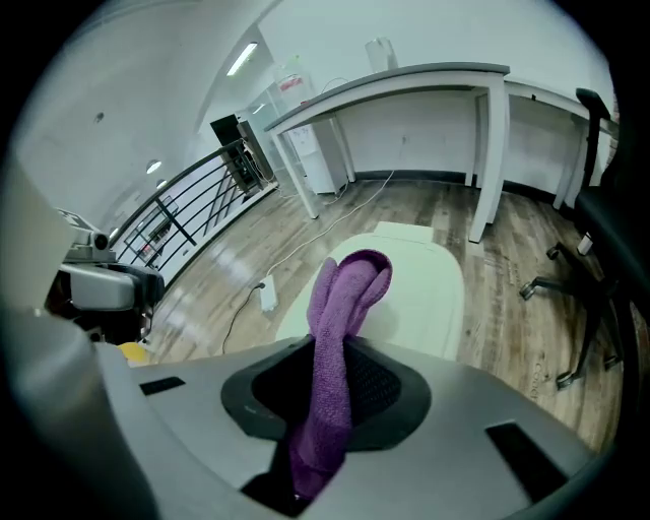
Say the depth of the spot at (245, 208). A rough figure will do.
~216 cm.
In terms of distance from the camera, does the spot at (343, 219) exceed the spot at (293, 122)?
Yes.
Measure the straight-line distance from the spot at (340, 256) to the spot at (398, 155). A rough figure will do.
~139 cm.
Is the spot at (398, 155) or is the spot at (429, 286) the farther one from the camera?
The spot at (398, 155).
